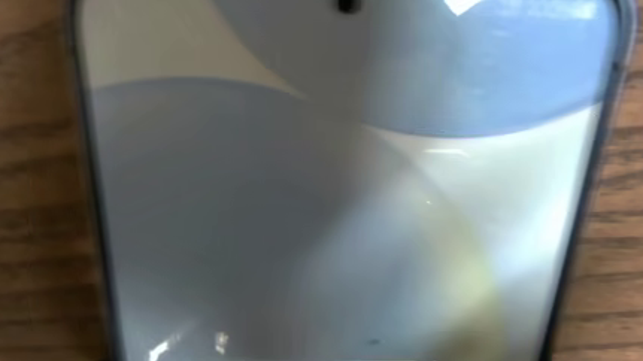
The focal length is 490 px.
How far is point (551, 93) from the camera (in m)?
0.063
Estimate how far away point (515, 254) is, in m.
0.072
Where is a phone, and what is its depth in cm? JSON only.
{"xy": [348, 106], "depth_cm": 6.4}
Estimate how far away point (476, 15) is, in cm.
6.0
